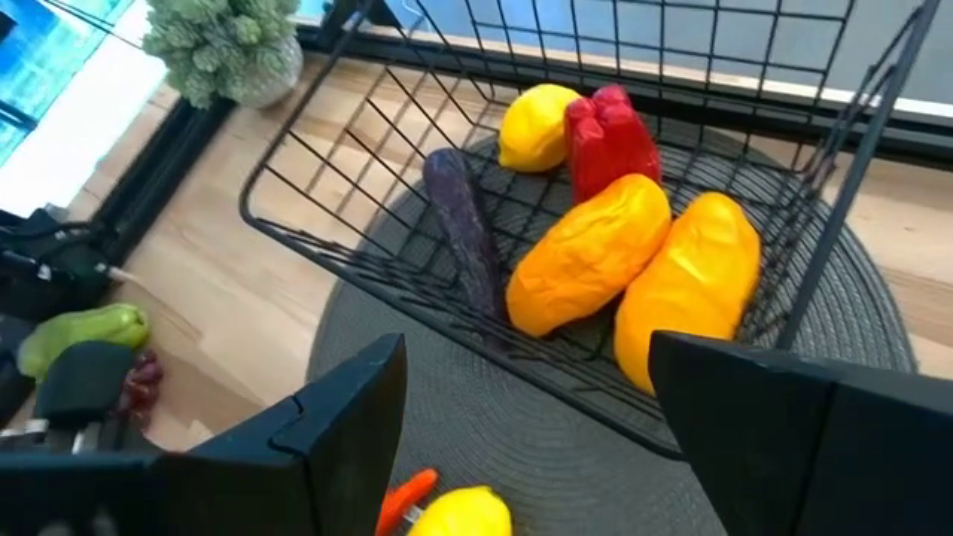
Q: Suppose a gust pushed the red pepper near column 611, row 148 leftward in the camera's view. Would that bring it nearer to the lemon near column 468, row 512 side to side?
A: Yes.
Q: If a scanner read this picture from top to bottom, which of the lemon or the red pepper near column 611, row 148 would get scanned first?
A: The red pepper.
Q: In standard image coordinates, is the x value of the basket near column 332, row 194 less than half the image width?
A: Yes.
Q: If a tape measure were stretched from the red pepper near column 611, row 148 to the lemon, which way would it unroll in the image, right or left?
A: Left.
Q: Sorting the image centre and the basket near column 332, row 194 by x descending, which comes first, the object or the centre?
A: The centre.
